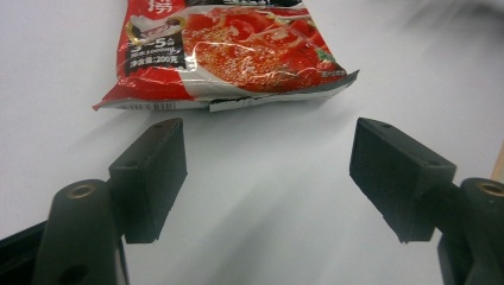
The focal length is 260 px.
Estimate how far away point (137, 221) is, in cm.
7.6
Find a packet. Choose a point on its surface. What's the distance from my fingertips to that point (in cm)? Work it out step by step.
Where the fingertips would meet: pixel (263, 131), depth ≈ 10.8 cm
Packet: pixel (232, 56), depth ≈ 14.9 cm
Forward = object depth − fingertip depth = 14.9 − 10.8 = 4.1 cm
Right of the fingertips ≈ -1.6 cm
Down from the fingertips ≈ -4.5 cm
Total distance = √(forward² + right² + down²) = √(4.1² + (-1.6)² + (-4.5)²) = 6.3 cm
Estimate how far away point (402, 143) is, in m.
0.083
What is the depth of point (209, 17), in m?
0.172
